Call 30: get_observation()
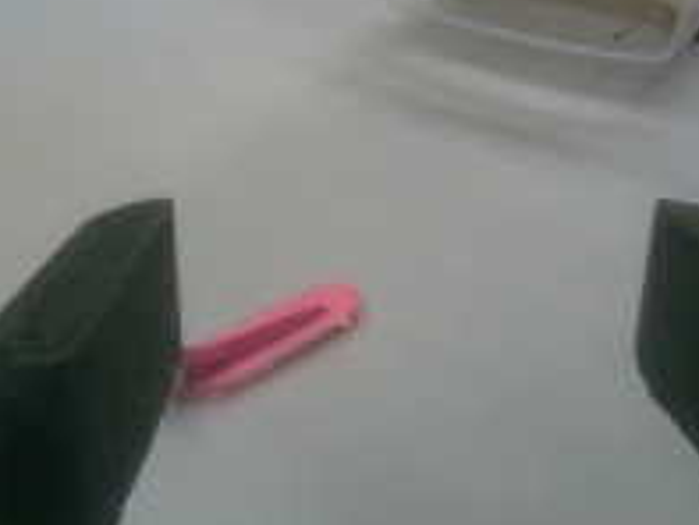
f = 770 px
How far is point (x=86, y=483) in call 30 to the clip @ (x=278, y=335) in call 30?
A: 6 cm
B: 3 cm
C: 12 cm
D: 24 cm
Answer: C
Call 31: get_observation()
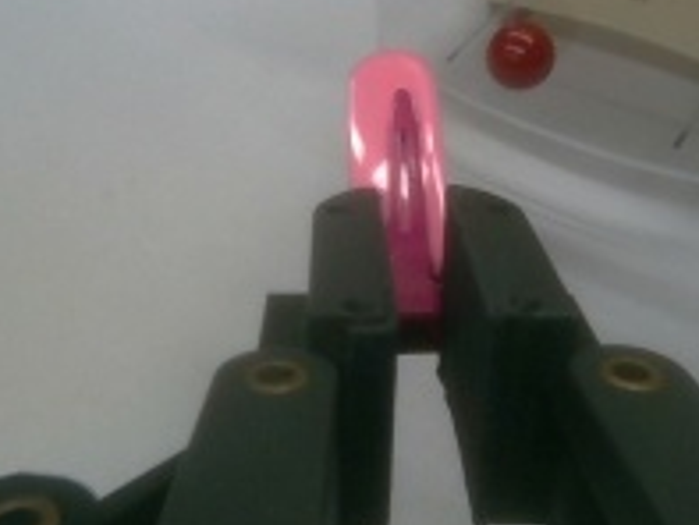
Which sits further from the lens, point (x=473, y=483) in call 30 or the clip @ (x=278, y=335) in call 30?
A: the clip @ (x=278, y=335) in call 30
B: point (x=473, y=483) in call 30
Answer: A
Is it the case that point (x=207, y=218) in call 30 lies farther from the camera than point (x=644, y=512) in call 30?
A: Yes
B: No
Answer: A
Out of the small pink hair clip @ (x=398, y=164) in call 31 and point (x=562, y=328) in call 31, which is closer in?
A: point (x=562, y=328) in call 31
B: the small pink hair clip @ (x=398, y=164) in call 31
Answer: A
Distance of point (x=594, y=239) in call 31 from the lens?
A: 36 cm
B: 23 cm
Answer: B
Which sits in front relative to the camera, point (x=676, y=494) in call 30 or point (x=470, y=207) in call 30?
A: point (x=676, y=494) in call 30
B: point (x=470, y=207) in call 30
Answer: A
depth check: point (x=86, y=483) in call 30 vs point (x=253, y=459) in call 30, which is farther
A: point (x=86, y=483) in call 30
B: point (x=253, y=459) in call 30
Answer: B
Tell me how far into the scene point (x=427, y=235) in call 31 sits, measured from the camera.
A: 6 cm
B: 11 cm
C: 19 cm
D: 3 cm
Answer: B
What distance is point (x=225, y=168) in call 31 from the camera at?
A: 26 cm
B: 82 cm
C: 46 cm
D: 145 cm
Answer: A
